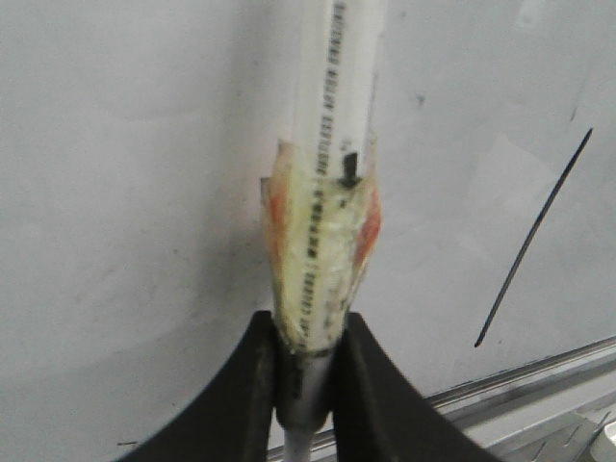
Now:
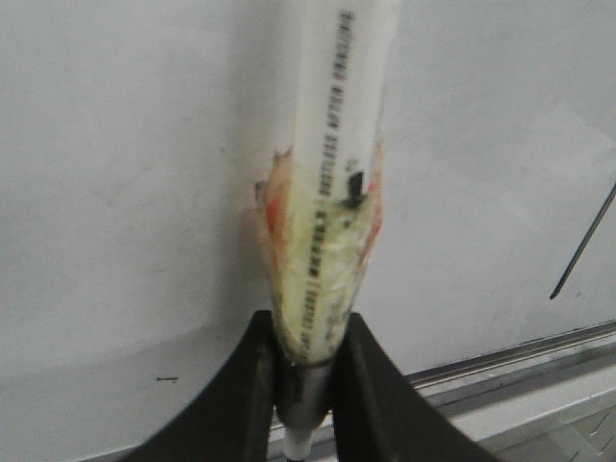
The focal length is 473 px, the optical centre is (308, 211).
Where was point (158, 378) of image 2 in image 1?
[119, 443]
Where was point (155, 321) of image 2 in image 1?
[117, 394]
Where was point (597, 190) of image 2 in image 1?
[505, 255]
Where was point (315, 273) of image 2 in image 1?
moved
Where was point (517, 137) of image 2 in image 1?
[430, 219]
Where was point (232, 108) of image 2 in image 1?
[185, 217]
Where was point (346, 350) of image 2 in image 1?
on the gripper
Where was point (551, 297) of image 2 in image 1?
[475, 346]
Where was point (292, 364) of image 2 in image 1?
moved
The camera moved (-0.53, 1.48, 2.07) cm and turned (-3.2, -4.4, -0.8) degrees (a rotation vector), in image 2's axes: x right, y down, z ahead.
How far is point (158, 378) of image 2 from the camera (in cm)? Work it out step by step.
Same point in image 1: (119, 443)
Lens distortion: small
Without the rotation = (119, 443) rotated by (3.2, 4.4, 0.8) degrees = (161, 403)
Shift in y = 403 - 378 = 25 px
Pixels from centre = 403 - 211 = 192 px
Depth = (focal length * move down - pixels from centre * move ahead) / shift = (473 * 1.48 - 192 * 2.07) / 25 = (700.04 - 397.44) / 25 = 302.6 / 25 = 12.1 cm
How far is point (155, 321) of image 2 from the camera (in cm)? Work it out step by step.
Same point in image 1: (117, 394)
Lens distortion: small
Without the rotation = (117, 394) rotated by (3.2, 4.4, 0.8) degrees = (159, 357)
Shift in y = 357 - 321 = 36 px
Pixels from centre = 357 - 211 = 146 px
Depth = (focal length * move down - pixels from centre * move ahead) / shift = (473 * 1.48 - 146 * 2.07) / 36 = (700.04 - 302.22) / 36 = 397.82 / 36 = 11.1 cm
